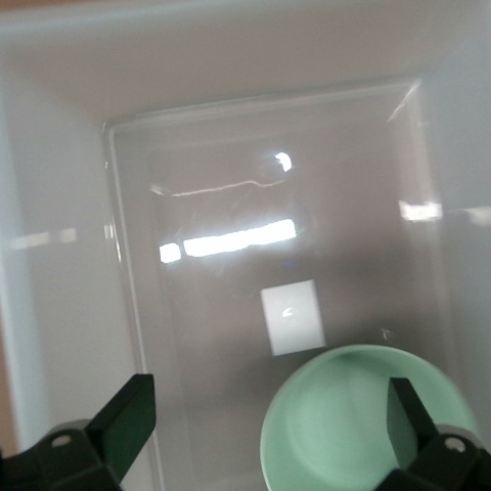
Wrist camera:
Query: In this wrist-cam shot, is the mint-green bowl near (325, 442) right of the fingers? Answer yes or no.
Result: yes
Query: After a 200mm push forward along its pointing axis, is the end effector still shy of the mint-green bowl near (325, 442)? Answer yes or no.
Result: no
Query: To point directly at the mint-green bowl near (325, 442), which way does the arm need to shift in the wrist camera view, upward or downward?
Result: down
